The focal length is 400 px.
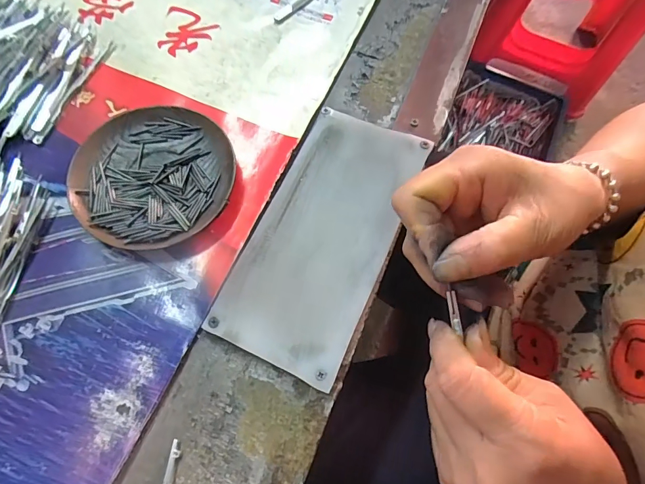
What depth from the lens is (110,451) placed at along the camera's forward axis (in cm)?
24.6

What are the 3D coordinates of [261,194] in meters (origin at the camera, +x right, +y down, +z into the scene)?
(-0.046, -0.035, 0.304)

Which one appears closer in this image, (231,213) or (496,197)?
(496,197)

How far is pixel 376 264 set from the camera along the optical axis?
11.09 inches

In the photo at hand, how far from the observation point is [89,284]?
28.3 cm

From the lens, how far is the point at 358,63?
1.166ft

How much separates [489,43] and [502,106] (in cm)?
16.9

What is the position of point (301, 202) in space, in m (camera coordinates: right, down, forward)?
(-0.015, -0.029, 0.297)

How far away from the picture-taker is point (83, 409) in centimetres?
25.5

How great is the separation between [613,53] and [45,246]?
44.57 inches

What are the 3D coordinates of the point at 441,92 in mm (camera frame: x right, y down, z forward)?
(100, -126, 340)

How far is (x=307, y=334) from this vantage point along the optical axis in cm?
26.6

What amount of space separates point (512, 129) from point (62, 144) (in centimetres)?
106.2

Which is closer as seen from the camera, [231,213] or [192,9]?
[231,213]

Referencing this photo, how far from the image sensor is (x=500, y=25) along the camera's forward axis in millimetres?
1020

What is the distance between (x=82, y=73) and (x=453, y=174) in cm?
32.1

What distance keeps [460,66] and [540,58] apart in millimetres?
860

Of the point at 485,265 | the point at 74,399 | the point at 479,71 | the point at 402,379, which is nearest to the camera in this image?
the point at 485,265

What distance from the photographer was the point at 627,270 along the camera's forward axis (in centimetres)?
25.2

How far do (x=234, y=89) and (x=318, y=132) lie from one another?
85 mm

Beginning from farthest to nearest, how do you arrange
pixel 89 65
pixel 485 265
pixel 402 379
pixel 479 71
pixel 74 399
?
pixel 479 71
pixel 402 379
pixel 89 65
pixel 74 399
pixel 485 265

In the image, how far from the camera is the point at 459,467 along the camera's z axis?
0.624ft

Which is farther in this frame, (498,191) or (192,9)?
(192,9)
